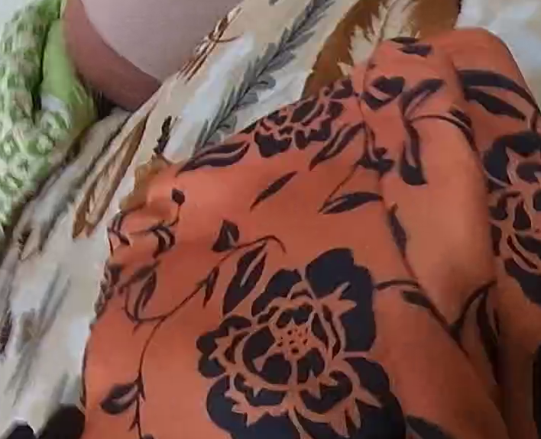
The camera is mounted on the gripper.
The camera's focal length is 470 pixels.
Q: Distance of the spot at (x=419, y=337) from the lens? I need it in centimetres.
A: 9.5 centimetres
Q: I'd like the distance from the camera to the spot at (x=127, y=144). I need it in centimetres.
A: 54.3 centimetres
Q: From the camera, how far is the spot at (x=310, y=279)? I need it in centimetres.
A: 14.7 centimetres
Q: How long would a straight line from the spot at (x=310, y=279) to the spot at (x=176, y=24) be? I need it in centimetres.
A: 51.9 centimetres
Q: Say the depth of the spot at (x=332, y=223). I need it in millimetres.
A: 153 millimetres
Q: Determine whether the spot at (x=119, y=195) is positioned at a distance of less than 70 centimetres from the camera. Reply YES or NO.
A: YES
